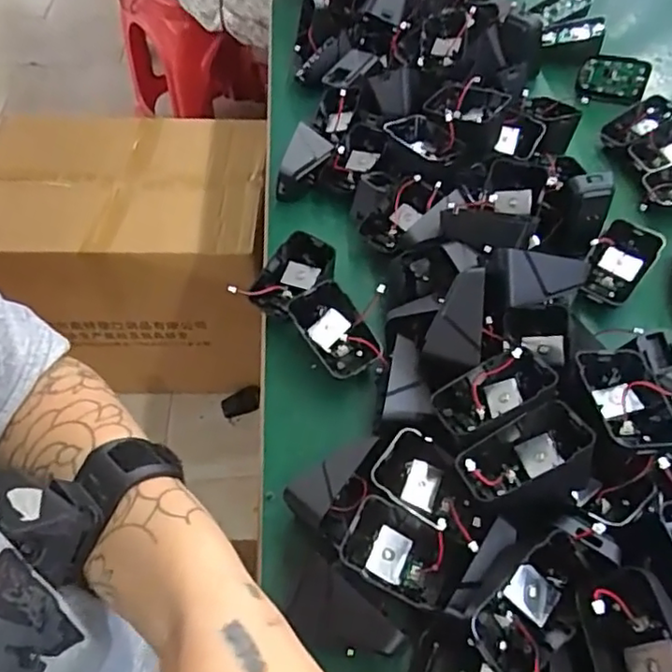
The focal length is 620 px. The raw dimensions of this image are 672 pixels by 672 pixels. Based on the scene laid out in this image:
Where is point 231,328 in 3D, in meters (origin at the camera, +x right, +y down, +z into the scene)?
(-0.185, -0.012, 1.130)

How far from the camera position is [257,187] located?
1104 millimetres

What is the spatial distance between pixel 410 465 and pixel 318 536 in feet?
0.23

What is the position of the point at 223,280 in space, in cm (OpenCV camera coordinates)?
(-17.9, -8.9, 101.4)

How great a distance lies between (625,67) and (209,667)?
2.213 ft

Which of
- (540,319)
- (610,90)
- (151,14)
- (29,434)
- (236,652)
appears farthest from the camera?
(151,14)

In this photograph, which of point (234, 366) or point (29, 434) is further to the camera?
point (234, 366)

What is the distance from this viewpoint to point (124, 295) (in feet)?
3.48

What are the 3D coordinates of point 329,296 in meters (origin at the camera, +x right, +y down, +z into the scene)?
(-0.003, -0.029, 0.450)

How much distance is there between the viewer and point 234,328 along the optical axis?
1.12m

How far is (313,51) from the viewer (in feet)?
2.26

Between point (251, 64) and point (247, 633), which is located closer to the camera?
point (247, 633)

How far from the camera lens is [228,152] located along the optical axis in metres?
1.17

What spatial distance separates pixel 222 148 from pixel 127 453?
97.0cm

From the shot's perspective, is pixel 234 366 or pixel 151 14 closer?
pixel 234 366

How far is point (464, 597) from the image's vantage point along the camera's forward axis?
0.31 metres

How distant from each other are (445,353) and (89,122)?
3.770ft

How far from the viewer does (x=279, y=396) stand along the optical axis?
439 mm

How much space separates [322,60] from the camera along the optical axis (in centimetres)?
67.0

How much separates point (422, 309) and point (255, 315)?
69.3 cm

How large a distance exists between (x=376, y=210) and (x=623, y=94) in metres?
0.34

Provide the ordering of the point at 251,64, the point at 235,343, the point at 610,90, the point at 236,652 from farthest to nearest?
the point at 251,64 > the point at 235,343 > the point at 610,90 > the point at 236,652

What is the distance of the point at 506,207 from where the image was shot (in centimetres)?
47.5
